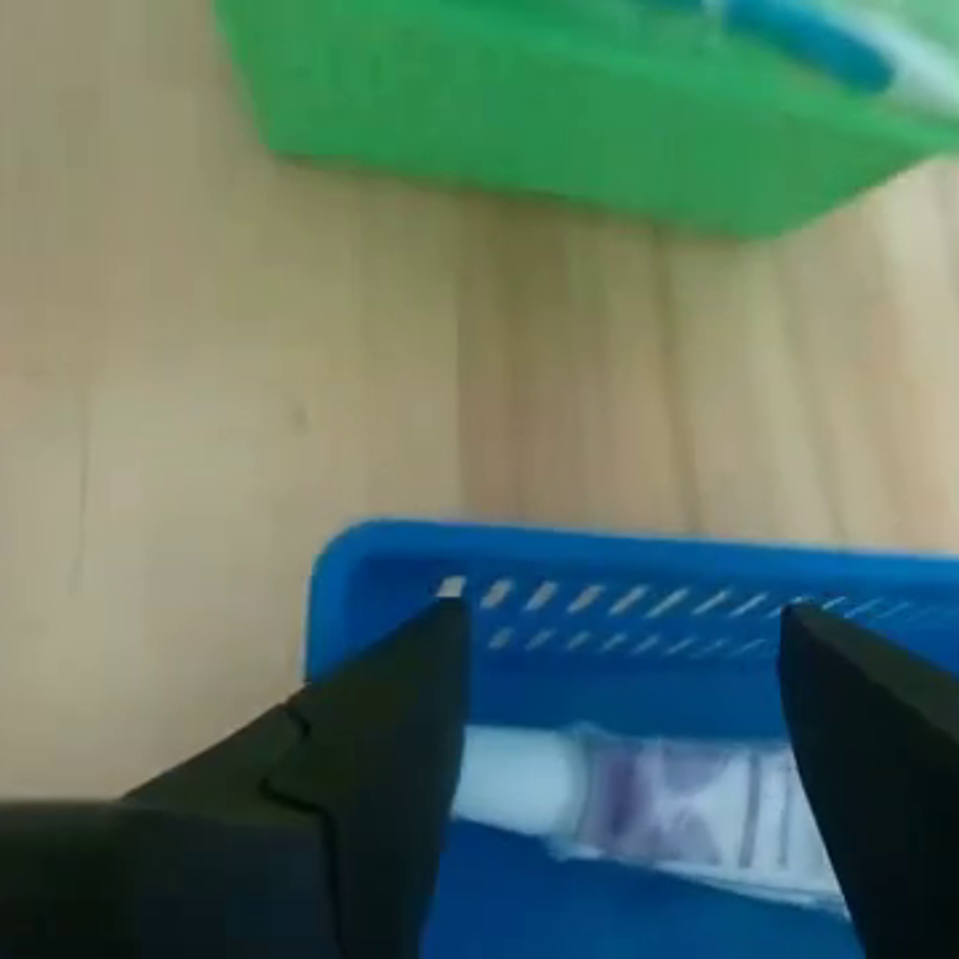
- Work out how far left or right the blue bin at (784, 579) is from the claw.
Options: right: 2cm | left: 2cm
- right: 2cm
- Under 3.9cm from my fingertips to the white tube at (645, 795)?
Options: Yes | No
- No
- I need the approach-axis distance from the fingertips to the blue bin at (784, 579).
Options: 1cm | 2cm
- 2cm
